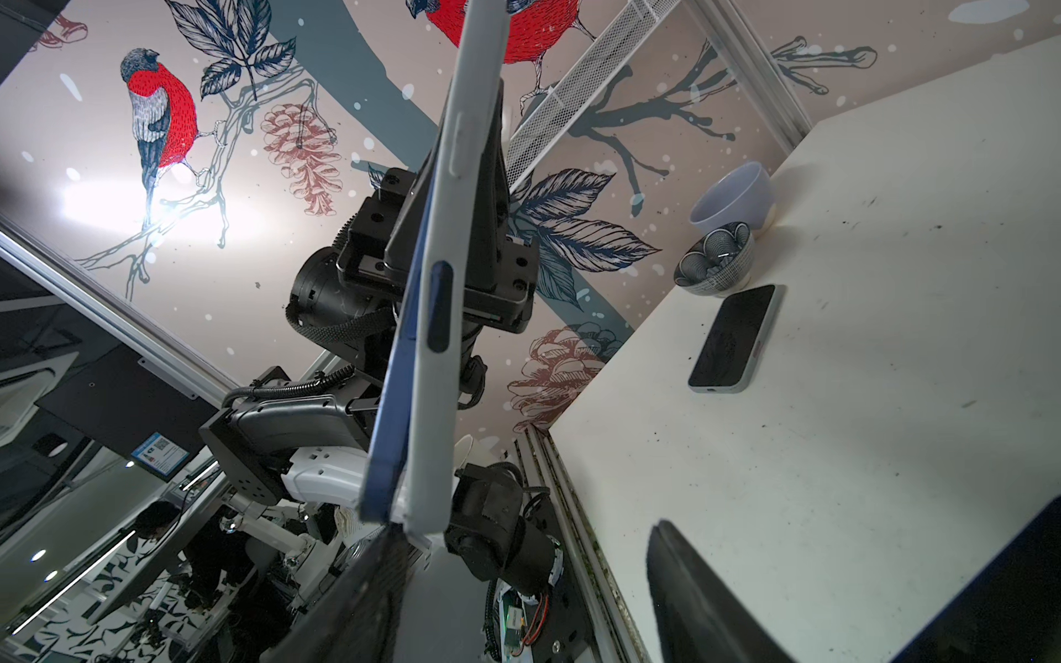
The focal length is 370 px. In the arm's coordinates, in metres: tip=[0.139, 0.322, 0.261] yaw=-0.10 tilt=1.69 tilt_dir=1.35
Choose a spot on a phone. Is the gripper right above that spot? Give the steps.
Phone: pixel (727, 360)
Going straight down, the gripper lands at: (524, 538)
Gap right in the picture ~ 0.109 m
Gap up in the picture ~ 0.325 m
Picture right, in the arm's axes = (cos(yaw), sin(yaw)) = (cos(-0.10), sin(-0.10)) = (0.995, -0.100)
Picture up, in the arm's axes = (-sin(yaw), cos(yaw)) = (0.100, 0.995)
Move = gap right * picture right + gap up * picture up = 0.109 * (0.995, -0.100) + 0.325 * (0.100, 0.995) = (0.141, 0.312) m
Target = tip + move = (0.139, 0.322) + (0.141, 0.312) = (0.280, 0.634) m
Distance to move = sqrt(0.141**2 + 0.312**2) = 0.342 m
Lined up (within 0.02 m)? 0.342 >= 0.02, so no
